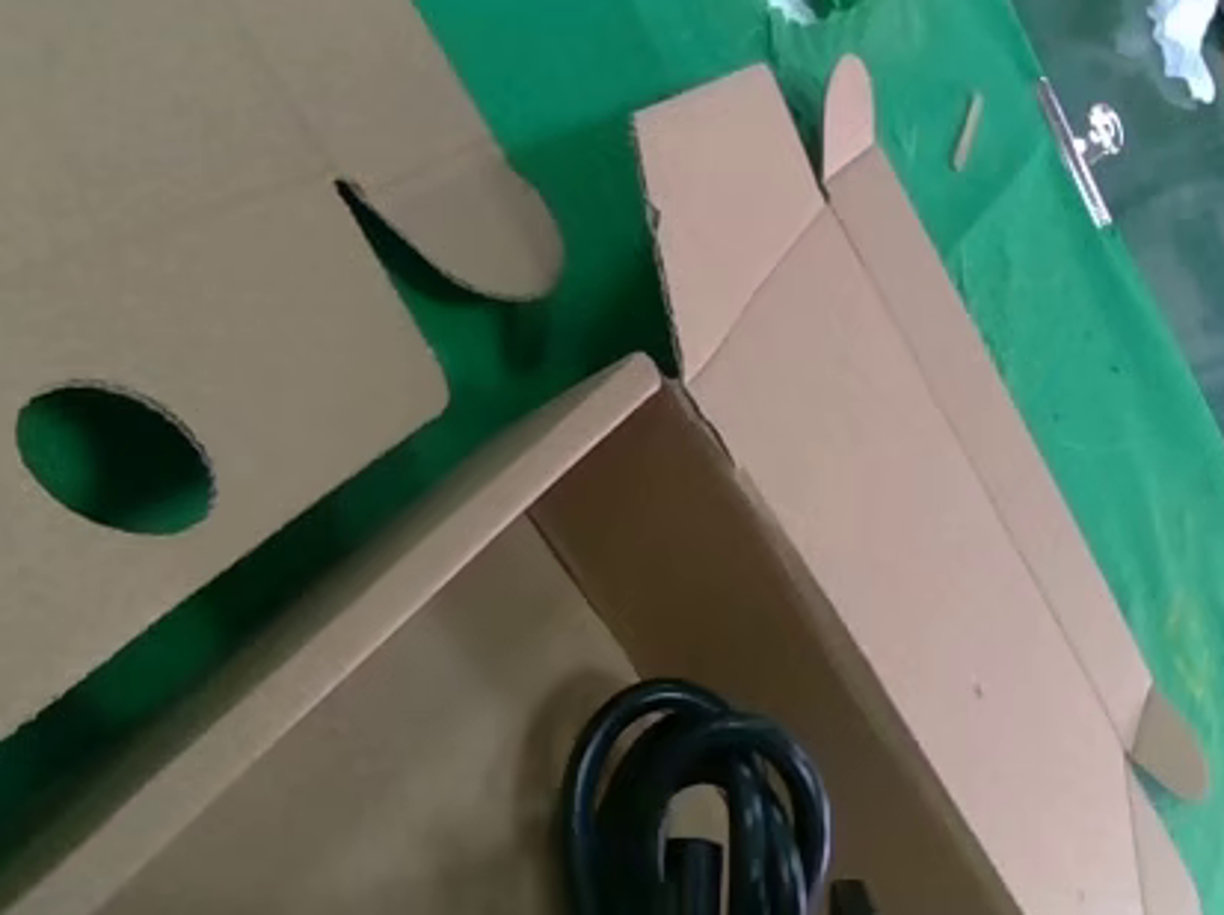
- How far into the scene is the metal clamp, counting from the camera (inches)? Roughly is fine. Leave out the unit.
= 22
